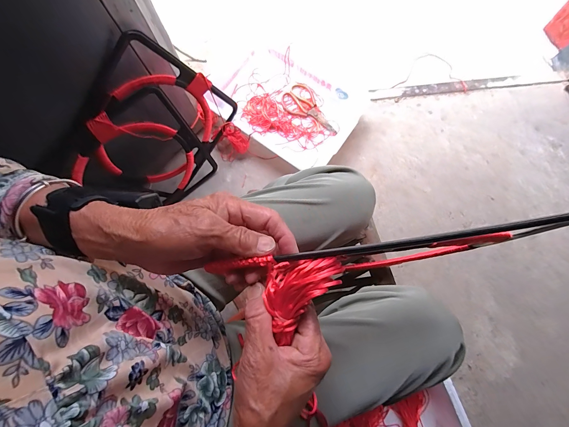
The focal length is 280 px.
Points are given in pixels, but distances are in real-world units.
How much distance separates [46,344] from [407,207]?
2.765ft

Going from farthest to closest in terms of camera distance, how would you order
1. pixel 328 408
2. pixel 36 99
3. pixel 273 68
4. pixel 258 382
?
pixel 273 68 → pixel 36 99 → pixel 328 408 → pixel 258 382

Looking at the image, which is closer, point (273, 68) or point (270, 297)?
point (270, 297)

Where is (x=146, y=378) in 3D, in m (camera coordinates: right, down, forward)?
(-0.116, 0.138, 0.236)

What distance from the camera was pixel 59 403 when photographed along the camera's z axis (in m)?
0.164

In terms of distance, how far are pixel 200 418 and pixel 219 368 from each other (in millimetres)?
47

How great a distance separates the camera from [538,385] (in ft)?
2.417

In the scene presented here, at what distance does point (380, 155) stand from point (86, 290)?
0.814 meters

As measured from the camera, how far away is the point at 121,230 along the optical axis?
21.6cm

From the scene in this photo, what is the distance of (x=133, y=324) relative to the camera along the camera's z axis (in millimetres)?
258

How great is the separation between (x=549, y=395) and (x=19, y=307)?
1.103 m

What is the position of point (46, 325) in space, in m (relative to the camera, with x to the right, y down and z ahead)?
(-0.154, 0.073, 0.182)

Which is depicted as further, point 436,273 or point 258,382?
point 436,273

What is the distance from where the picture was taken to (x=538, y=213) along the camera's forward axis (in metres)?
0.825

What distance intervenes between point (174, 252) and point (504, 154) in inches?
41.31

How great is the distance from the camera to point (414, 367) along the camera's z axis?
29.8 cm

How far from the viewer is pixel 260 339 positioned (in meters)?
0.218

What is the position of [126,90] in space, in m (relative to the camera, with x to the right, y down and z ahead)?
(-0.300, -0.234, 0.533)

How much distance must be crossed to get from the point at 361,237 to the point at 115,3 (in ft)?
1.887

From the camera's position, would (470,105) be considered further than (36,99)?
Yes

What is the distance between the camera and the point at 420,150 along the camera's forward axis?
857 mm

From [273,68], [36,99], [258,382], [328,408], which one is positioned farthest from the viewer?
[273,68]

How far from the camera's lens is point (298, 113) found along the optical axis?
0.861 m
